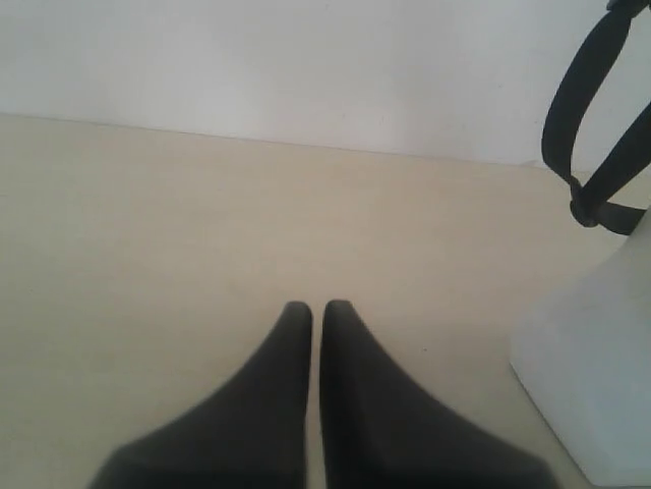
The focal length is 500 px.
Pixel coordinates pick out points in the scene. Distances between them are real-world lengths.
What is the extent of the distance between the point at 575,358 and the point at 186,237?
13.63 inches

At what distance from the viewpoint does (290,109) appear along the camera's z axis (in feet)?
2.245

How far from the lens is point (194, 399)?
33.3 centimetres

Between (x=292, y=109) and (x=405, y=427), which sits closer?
(x=405, y=427)

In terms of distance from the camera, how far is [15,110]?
2.229 feet

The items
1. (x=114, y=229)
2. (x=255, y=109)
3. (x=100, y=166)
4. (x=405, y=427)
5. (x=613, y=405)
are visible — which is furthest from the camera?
(x=255, y=109)

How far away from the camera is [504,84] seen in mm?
678

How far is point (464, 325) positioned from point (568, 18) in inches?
17.35

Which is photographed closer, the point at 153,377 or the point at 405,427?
the point at 405,427

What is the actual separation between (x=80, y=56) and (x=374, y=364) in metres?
0.678

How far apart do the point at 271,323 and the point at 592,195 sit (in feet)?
0.809

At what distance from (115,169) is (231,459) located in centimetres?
59.2

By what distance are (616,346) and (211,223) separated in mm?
368

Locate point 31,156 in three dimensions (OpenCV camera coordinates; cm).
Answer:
(-34.6, -7.7, 59.8)

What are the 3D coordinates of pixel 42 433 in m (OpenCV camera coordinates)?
(-0.168, 0.126, 0.302)

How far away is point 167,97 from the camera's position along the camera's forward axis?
0.671 m

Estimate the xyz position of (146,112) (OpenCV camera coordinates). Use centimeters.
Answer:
(-24.0, -14.8, 68.4)

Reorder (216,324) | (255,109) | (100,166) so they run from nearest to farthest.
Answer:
(216,324), (100,166), (255,109)

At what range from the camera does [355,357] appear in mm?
88

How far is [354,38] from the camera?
2.074 feet

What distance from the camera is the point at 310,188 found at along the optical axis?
1.990 feet

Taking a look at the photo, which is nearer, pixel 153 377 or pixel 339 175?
pixel 153 377

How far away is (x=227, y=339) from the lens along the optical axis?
1.251 ft
